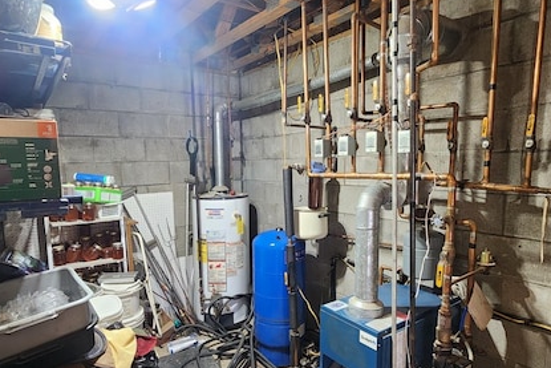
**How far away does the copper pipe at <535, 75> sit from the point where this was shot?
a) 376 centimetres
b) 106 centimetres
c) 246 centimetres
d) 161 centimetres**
d

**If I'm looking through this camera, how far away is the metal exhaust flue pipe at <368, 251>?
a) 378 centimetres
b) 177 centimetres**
b

